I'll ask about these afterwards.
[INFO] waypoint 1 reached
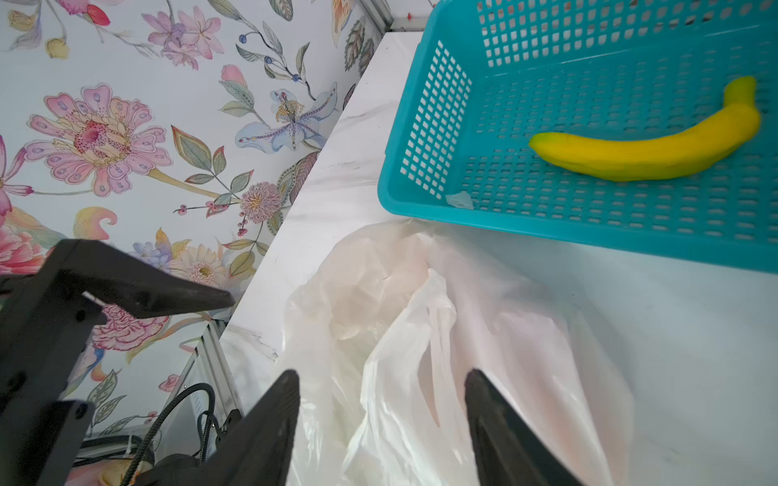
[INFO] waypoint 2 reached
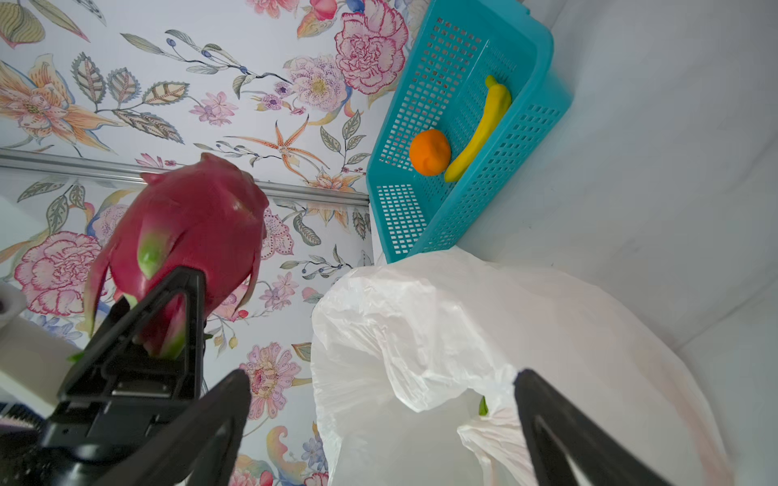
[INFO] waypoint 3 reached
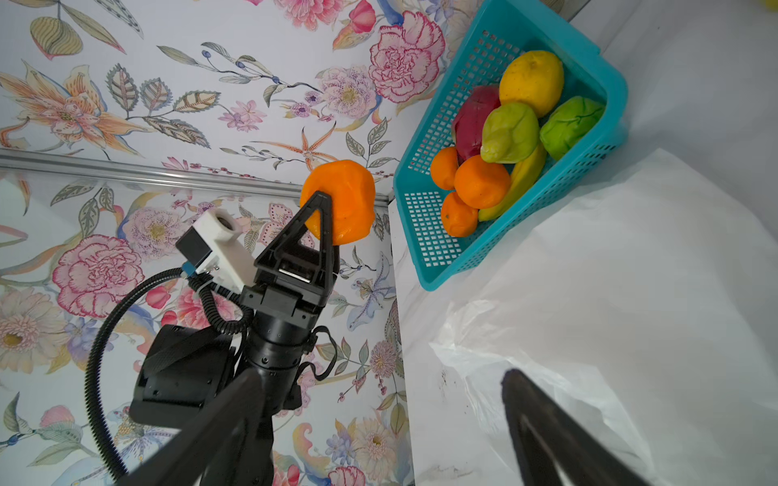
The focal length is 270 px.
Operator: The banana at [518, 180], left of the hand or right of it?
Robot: right
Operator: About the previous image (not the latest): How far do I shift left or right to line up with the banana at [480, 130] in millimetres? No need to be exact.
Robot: right by 149
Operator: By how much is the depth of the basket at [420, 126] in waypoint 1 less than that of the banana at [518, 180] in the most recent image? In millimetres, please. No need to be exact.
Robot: 68
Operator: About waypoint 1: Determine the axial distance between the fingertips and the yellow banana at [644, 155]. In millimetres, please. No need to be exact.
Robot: 167
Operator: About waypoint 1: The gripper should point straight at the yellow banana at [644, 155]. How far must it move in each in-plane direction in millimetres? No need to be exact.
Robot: right by 227 and up by 38
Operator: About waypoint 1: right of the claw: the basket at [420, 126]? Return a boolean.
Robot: true
